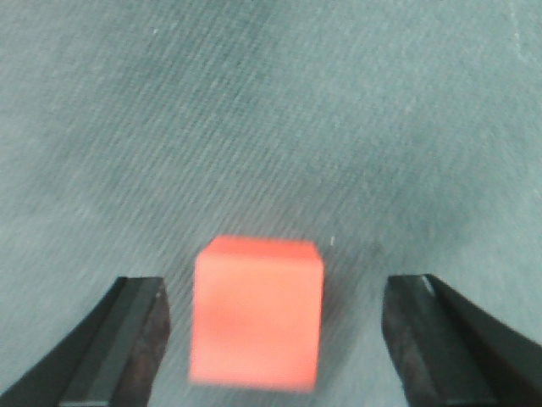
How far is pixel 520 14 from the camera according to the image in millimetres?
148

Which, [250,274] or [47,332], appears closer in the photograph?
[250,274]

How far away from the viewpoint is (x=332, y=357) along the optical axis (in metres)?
0.151

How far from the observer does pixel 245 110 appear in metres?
0.147

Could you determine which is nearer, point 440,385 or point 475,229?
point 440,385

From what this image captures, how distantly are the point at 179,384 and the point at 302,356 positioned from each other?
5.8cm

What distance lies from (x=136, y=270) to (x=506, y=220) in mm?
132

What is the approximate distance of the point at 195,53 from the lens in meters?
0.146

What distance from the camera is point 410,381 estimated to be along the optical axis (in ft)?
0.294

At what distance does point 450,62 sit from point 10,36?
0.152 metres

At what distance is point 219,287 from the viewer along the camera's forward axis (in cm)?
11.7

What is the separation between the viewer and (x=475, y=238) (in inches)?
5.94

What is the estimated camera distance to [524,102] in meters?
0.149

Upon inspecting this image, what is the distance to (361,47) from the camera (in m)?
0.147

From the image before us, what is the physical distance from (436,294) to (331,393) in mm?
72

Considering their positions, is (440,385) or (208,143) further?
(208,143)

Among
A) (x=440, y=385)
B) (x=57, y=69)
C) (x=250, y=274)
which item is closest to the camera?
(x=440, y=385)

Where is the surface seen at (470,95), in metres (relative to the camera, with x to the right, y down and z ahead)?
(0.070, -0.033, 0.149)

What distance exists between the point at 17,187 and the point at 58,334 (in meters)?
0.053

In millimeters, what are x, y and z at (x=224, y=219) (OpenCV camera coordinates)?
(-16, 11, 148)

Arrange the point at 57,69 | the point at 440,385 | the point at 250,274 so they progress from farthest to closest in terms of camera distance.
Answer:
the point at 57,69
the point at 250,274
the point at 440,385

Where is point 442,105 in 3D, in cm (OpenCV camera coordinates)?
(6.0, -2.9, 14.9)

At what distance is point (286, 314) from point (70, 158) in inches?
3.60
